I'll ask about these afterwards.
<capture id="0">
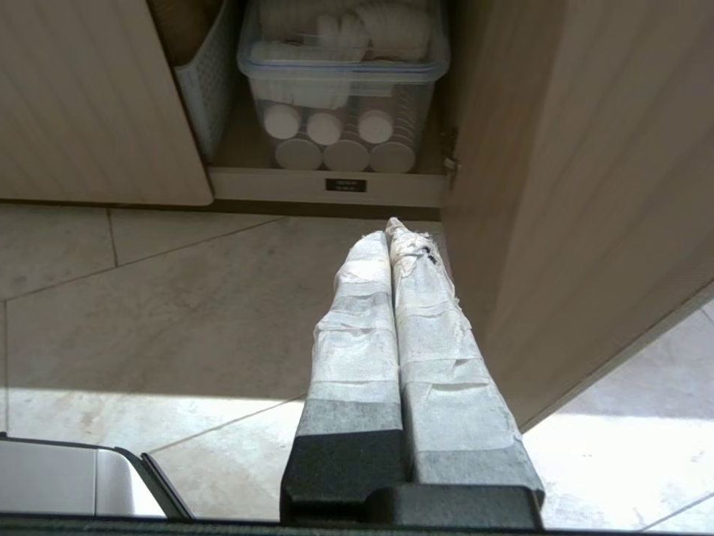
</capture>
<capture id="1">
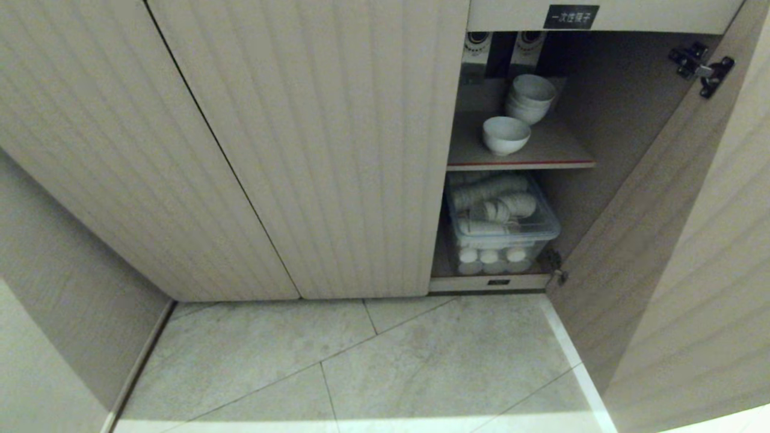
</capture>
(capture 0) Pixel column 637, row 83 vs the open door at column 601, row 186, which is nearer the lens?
Pixel column 637, row 83
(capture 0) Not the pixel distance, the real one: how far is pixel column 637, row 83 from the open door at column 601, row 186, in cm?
7.5 centimetres
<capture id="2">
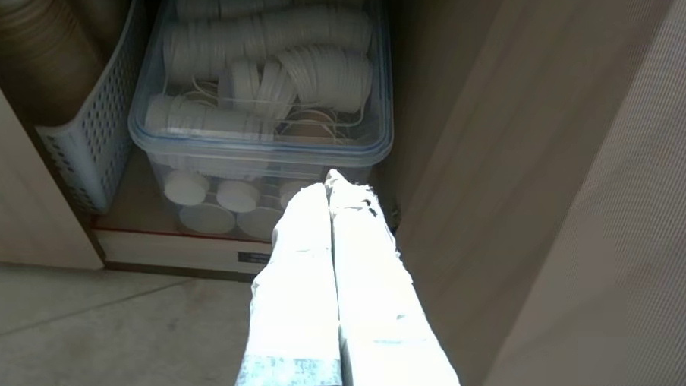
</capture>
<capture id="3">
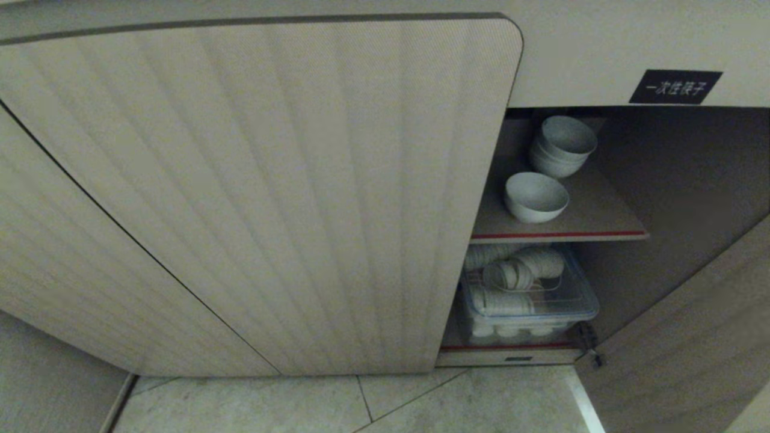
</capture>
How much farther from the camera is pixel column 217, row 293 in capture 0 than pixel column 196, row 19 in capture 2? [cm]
15.5 centimetres
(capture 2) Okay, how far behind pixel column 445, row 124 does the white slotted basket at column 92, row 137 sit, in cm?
13.6 centimetres
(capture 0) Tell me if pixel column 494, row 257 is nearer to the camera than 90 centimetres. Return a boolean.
True
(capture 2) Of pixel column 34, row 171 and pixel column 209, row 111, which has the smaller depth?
Pixel column 34, row 171
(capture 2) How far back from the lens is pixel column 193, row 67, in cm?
65.0 centimetres
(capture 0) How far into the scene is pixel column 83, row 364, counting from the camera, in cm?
74.1 centimetres
